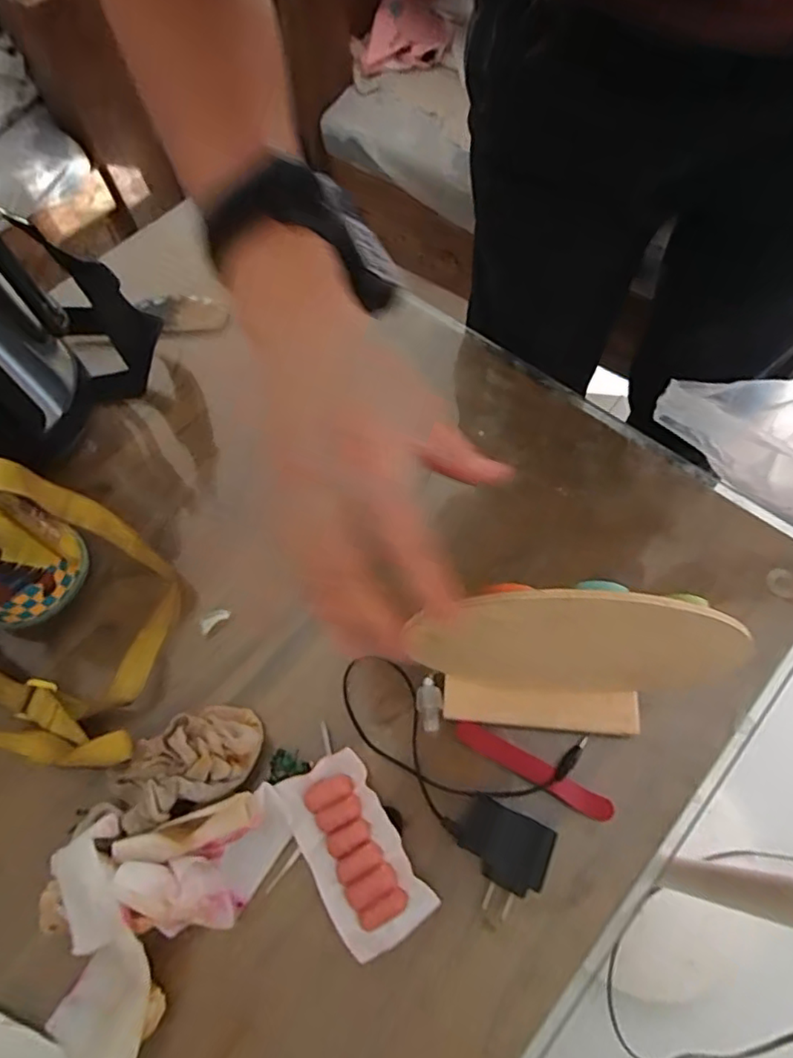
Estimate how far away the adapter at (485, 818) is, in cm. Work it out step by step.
Edges: (343, 672), (574, 769)
True span ≈ 17.5 cm
Apparent span = √((574 - 343)² + (769 - 672)²) = 251 px
Focal length ≈ 590 px
Depth = focal length × true span / apparent span = 590 × 17.5 / 251 = 41.1 cm
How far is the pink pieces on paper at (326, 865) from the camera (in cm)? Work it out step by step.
Edges: (307, 774), (402, 942)
True span ≈ 13.1 cm
Apparent span = √((402 - 307)² + (942 - 774)²) = 193 px
Depth = focal length × true span / apparent span = 590 × 13.1 / 193 = 40.0 cm
